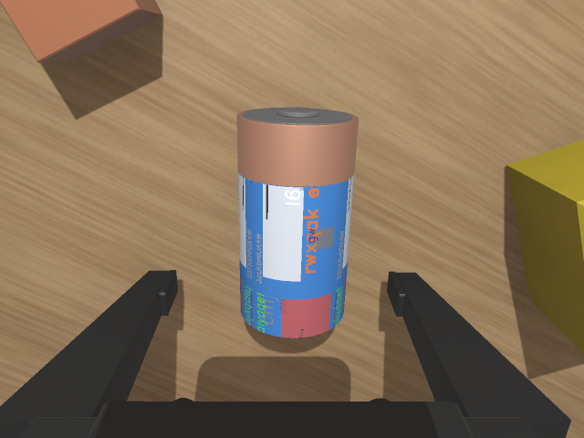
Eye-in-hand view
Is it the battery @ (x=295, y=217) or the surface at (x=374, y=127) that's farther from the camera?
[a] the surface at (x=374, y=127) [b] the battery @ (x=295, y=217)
a
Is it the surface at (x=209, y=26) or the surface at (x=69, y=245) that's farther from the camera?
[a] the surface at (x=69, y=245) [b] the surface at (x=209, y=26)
a
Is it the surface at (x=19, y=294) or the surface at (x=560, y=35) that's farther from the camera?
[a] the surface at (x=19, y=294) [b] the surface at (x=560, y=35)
a
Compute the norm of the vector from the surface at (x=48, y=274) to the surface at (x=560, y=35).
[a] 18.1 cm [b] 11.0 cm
a
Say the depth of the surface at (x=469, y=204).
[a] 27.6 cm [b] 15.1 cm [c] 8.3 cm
b
